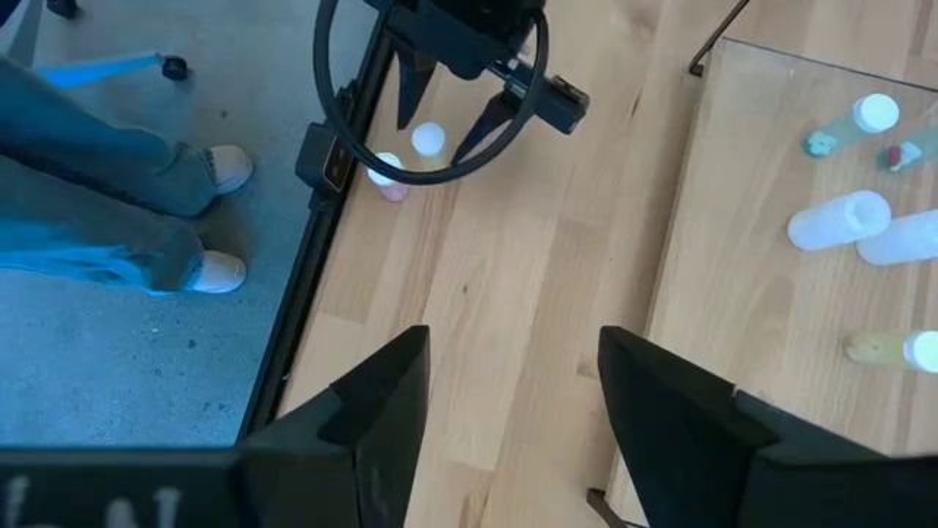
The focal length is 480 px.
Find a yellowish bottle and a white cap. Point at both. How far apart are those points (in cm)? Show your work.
Yellowish bottle: pixel (887, 349), depth ≈ 33.2 cm
White cap: pixel (877, 107), depth ≈ 33.4 cm
Offset in the image plane ≈ 17.1 cm
Depth offset = 33.4 − 33.2 = 0.2 cm
Total distance = √(offset in the image plane² + depth offset²) = √(17.1² + 0.2²) = 17.1 cm
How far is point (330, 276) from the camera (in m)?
0.429
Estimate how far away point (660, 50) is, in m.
0.456
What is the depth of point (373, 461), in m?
0.061
